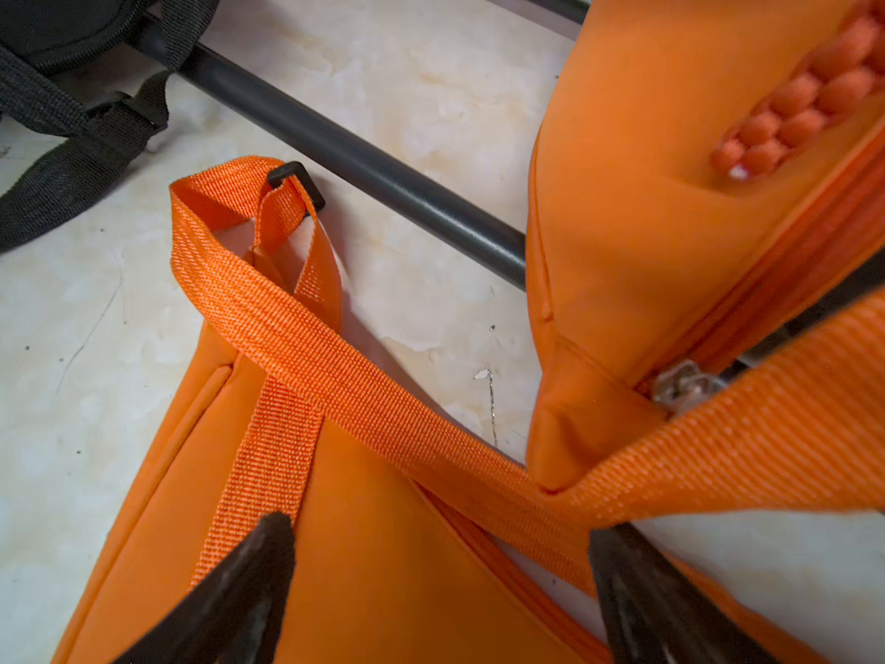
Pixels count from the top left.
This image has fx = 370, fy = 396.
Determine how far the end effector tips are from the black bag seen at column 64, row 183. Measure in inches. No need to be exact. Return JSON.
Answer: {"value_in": 9}
